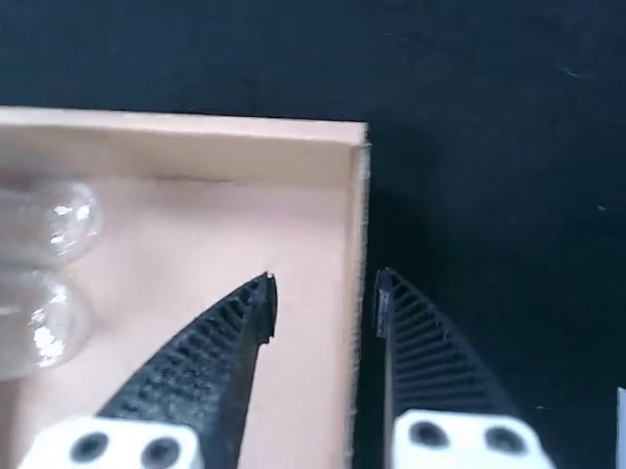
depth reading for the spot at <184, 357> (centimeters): 9.7
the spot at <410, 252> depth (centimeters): 17.9
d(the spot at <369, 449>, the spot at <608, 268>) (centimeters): 11.4
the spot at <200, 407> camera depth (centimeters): 8.5
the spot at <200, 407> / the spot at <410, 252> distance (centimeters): 11.6
